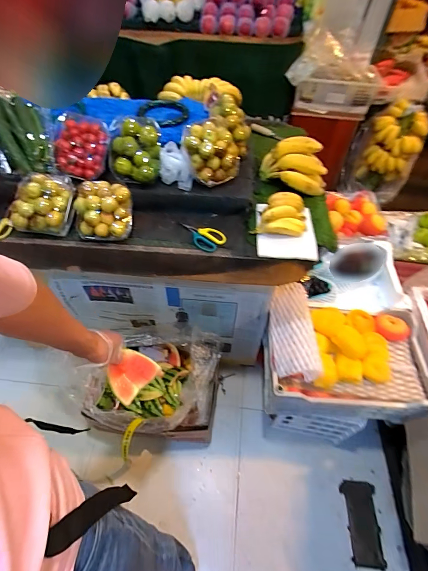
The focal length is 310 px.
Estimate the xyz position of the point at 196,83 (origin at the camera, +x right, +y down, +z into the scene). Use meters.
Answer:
(-0.062, -0.715, 1.082)

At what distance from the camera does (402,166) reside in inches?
78.53

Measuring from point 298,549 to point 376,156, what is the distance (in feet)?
7.075

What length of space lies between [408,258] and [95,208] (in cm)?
142.9

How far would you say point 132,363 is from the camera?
0.716 meters

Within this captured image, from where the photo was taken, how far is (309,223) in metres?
0.820

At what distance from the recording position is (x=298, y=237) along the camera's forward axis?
2.539 feet

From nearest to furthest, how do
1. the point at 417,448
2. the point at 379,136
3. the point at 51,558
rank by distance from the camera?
1. the point at 51,558
2. the point at 417,448
3. the point at 379,136

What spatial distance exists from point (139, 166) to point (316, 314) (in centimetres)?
74.8

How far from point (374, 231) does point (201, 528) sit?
1.390 meters

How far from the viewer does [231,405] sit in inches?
54.32

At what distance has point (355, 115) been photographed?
1.959 meters

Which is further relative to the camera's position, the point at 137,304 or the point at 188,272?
the point at 137,304

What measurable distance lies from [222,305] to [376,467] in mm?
951

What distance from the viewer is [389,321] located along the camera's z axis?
3.558ft

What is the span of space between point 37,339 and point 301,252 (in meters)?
0.583

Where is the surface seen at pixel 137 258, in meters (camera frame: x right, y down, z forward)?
(-0.196, -0.070, 0.783)

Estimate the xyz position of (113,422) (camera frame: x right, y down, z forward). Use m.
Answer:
(-0.358, 0.489, 1.086)

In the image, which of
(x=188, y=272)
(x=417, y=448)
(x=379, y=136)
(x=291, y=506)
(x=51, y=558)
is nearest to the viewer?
(x=51, y=558)

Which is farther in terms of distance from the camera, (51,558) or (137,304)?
(137,304)

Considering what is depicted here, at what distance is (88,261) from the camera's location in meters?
0.814

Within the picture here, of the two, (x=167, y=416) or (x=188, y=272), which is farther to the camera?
(x=167, y=416)

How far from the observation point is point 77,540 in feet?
1.199
